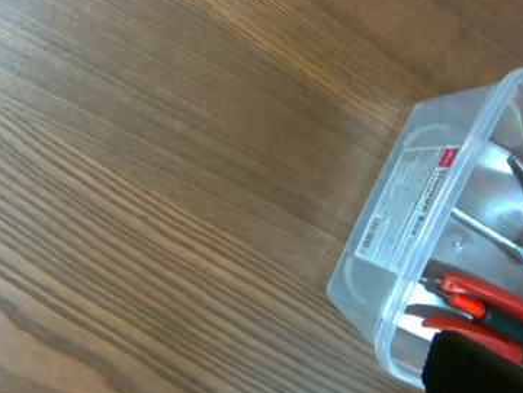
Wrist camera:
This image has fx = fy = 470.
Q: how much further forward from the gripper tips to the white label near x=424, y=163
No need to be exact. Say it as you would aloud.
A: nineteen centimetres
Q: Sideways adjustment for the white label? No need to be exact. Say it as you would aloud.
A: thirteen centimetres to the right
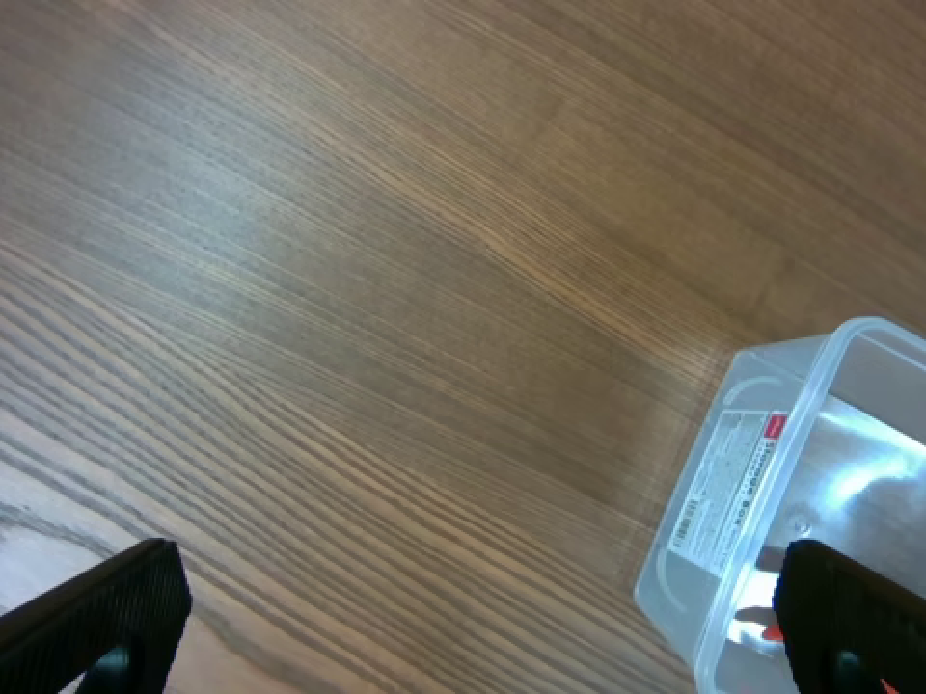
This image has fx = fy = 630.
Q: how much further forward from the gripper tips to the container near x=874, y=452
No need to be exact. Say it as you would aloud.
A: twenty-four centimetres
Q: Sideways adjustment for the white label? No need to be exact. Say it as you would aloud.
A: twelve centimetres to the right
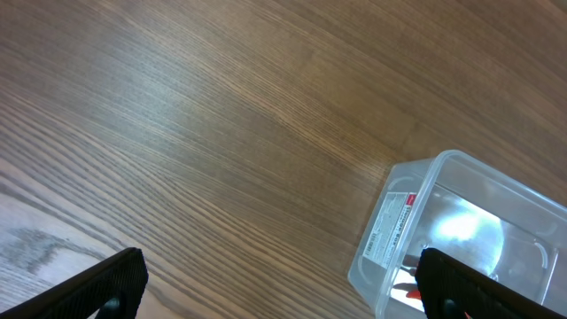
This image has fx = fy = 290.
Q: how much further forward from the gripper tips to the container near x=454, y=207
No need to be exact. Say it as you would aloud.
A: twenty-four centimetres
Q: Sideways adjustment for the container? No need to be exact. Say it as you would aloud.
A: twenty-three centimetres to the right
